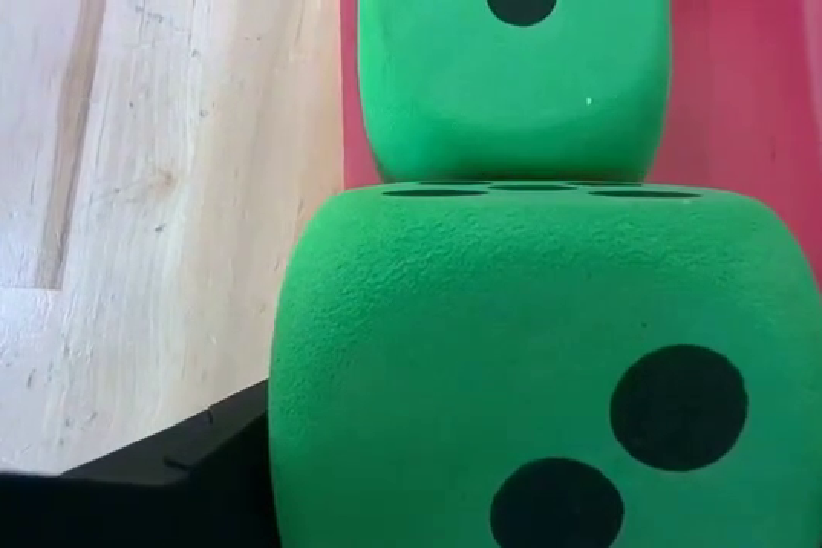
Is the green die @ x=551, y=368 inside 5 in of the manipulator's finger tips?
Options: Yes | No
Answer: Yes
